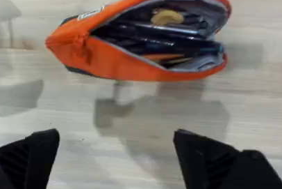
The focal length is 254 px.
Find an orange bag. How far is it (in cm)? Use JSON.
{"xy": [139, 38], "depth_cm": 33.3}
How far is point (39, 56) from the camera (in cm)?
39.3
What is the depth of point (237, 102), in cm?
36.3
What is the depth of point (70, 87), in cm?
39.4
